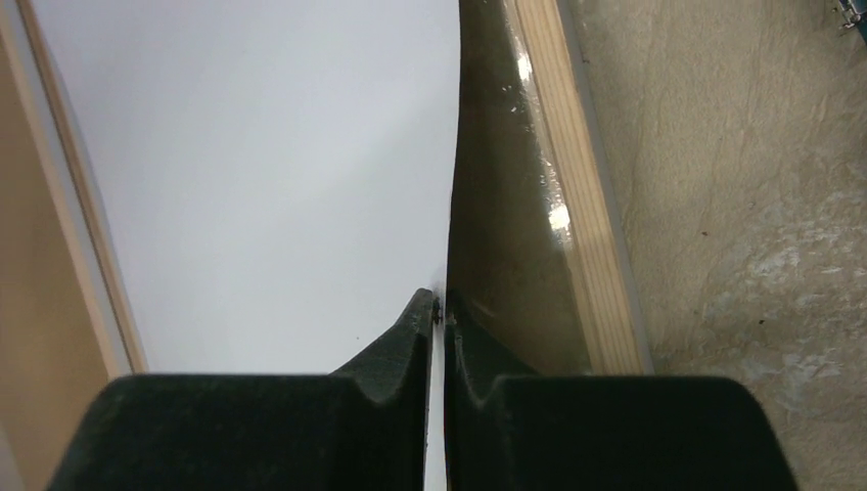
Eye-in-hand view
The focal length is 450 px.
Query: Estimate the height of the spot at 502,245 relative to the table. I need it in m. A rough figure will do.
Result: approx. 0.00 m
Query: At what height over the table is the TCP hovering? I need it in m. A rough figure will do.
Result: approx. 0.03 m
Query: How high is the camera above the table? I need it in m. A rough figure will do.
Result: approx. 0.15 m
